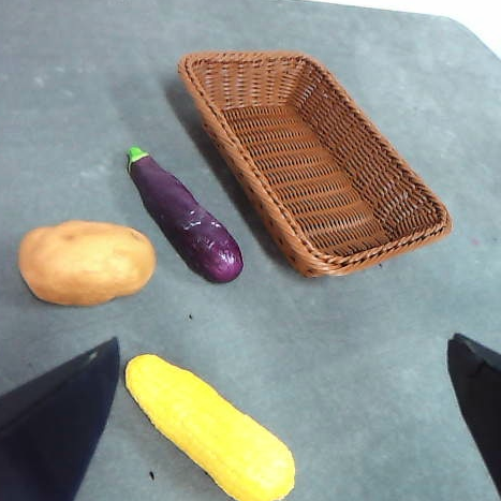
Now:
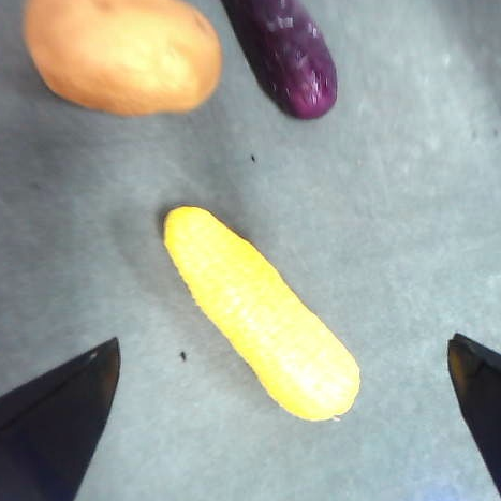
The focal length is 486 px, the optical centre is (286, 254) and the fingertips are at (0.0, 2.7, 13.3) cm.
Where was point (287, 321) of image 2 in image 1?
[223, 421]
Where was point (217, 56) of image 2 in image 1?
[150, 253]
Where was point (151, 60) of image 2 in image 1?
[103, 263]
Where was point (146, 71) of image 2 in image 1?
[100, 271]
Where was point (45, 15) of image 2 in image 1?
[31, 251]
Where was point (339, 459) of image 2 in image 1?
out of view
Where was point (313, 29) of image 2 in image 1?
[216, 225]
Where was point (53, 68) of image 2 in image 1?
[38, 282]
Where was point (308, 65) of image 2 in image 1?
[216, 247]
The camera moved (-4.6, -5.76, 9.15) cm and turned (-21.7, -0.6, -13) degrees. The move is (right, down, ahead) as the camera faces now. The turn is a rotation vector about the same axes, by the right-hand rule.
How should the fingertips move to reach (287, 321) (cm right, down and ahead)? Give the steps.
In image 1: (223, 421)
Lens distortion: small
Without the rotation = (223, 421) rotated by (21.7, 0.6, 13) degrees = (217, 215)
Shift in y = 215 - 321 = -106 px
Pixels from centre = 215 - 254 = -39 px
Depth = (focal length · move down - pixels from centre · move ahead) / shift = (486 · (-5.76) - (-39) · 9.15) / (-106) = (-2799.36 - (-356.85)) / (-106) = -2442.51 / (-106) = 23.0 cm
Right of the camera = (x - centre x) · depth / focal length = (287 - 286) · 23.0 / 486 = 0.0 cm
Down from the camera = (y - centre y) · depth / focal length = (321 - 254) · 23.0 / 486 = 3.2 cm
Offset = (right, down, depth) - fingertips = (0.0, 3.2, 23.0) - (0.0, 2.7, 13.3) = (0.0, 0.5, 9.7) cm
Between the fingers? no
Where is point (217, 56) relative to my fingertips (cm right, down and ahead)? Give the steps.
In image 1: (150, 253)
Lens distortion: small
Without the rotation = (150, 253) rotated by (21.7, 0.6, 13) degrees = (170, 27)
Shift in x = 170 - 217 = -47 px
Pixels from centre = 170 - 286 = -116 px
Depth = (focal length · move right - pixels from centre · move ahead) / shift = (486 · (-4.6) - (-116) · 9.15) / (-47) = (-2235.6 - (-1061.4)) / (-47) = -1174.2 / (-47) = 25.0 cm
Right of the camera = (x - centre x) · depth / focal length = (217 - 286) · 25.0 / 486 = -3.5 cm
Down from the camera = (y - centre y) · depth / focal length = (56 - 254) · 25.0 / 486 = -10.2 cm
Offset = (right, down, depth) - fingertips = (-3.5, -10.2, 25.0) - (0.0, 2.7, 13.3) = (-3.5, -12.9, 11.7) cm
Between the fingers? no
